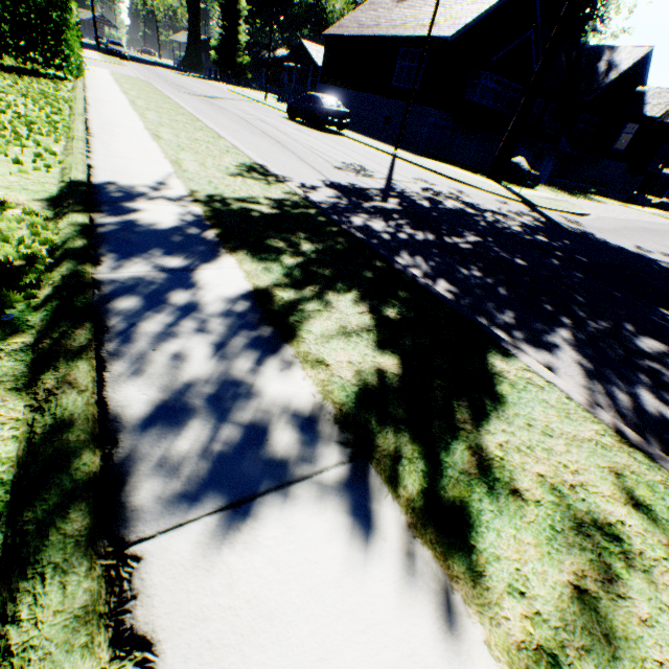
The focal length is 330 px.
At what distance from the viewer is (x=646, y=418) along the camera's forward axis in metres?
2.90

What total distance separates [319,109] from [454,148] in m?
11.7

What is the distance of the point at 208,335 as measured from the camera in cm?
237

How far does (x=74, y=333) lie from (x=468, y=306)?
376 cm

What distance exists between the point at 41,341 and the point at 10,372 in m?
0.26

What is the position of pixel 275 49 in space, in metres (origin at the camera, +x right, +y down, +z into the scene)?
(-10.41, -50.22, 58.97)

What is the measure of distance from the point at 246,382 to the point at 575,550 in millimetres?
1947

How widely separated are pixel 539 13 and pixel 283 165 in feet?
83.5

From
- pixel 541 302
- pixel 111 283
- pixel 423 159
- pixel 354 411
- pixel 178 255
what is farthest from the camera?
pixel 423 159

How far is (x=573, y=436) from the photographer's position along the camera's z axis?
2324 mm

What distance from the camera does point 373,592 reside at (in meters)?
1.33

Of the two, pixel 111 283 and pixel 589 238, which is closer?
pixel 111 283

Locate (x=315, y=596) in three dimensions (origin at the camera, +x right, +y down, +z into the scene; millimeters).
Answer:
(-74, 997, 1273)

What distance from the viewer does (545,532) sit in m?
1.69

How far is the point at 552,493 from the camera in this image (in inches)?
74.4

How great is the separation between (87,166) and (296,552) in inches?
229

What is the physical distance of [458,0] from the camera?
867 inches

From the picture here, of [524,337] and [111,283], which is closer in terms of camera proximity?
[111,283]

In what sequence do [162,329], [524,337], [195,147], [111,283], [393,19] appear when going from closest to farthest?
[162,329] → [111,283] → [524,337] → [195,147] → [393,19]

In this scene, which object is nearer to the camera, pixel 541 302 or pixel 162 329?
pixel 162 329

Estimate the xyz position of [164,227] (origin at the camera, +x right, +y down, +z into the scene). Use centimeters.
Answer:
(-187, -118, 369)

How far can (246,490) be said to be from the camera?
1541 millimetres

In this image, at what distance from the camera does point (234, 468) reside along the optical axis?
1.61 metres
